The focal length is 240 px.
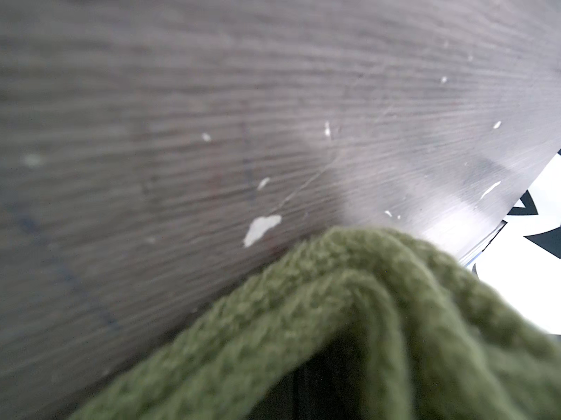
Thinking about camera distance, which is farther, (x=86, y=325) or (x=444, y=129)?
(x=444, y=129)

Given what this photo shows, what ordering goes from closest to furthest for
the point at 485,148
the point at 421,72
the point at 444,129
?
the point at 421,72
the point at 444,129
the point at 485,148

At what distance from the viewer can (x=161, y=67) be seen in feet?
0.10

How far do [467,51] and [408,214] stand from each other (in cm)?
7.0

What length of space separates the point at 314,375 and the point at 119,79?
7.5 cm

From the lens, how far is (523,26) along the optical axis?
0.07m

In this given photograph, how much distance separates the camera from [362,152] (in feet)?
0.21

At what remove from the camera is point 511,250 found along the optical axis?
18.15 inches

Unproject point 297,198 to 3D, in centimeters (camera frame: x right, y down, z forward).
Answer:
(0.5, -0.3, 6.1)

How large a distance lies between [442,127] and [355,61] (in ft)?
0.19

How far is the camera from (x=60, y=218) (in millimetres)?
35

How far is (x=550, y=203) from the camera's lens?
39.3 cm

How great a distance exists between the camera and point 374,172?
75 millimetres

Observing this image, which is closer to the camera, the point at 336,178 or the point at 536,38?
the point at 336,178

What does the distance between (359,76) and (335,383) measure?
0.236 feet

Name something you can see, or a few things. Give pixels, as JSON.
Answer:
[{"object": "scarf", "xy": [351, 312]}]

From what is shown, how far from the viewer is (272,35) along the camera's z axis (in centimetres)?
3.6

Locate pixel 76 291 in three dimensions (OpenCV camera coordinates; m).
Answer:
(-0.035, 0.013, 0.042)
